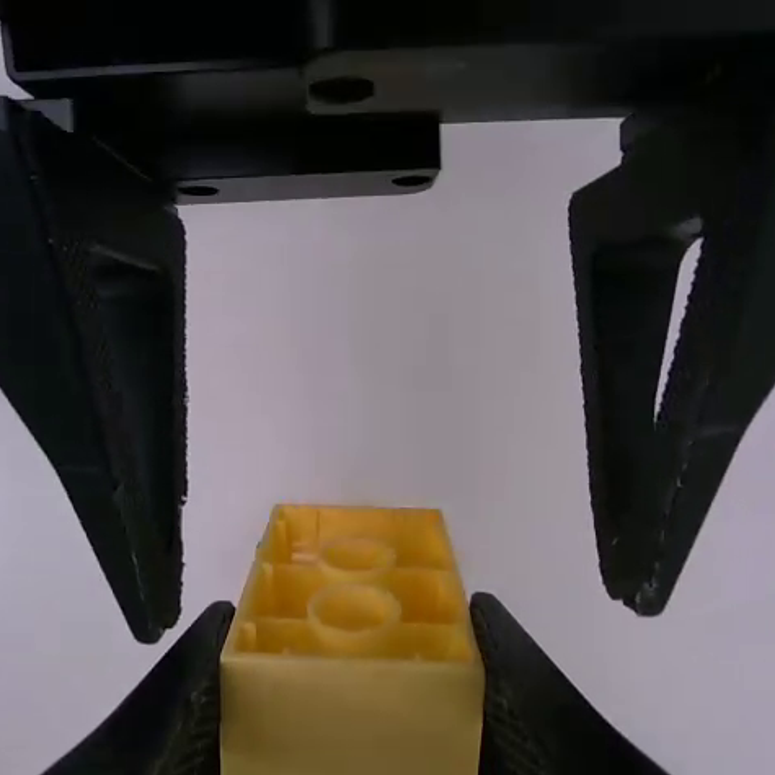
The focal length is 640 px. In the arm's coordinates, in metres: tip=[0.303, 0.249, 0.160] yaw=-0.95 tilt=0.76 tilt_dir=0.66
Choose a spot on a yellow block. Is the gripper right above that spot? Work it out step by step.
Yellow block: at (351, 718)
Where the gripper would land: (354, 633)
Offset right in the picture ~ 0.001 m
Offset up in the picture ~ -0.009 m
Picture right, in the arm's axes = (cos(yaw), sin(yaw)) = (cos(-0.95), sin(-0.95)) = (0.582, -0.813)
Picture up, in the arm's axes = (-sin(yaw), cos(yaw)) = (0.813, 0.582)
Move = offset right * picture right + offset up * picture up = 0.001 * (0.582, -0.813) + (-0.009) * (0.813, 0.582) = (-0.007, -0.006) m
Target = tip + move = (0.303, 0.249) + (-0.007, -0.006) = (0.296, 0.243) m
Distance to move = sqrt((-0.007)**2 + (-0.006)**2) = 0.009 m
Lined up (within 0.02 m)? 0.009 < 0.02, so yes
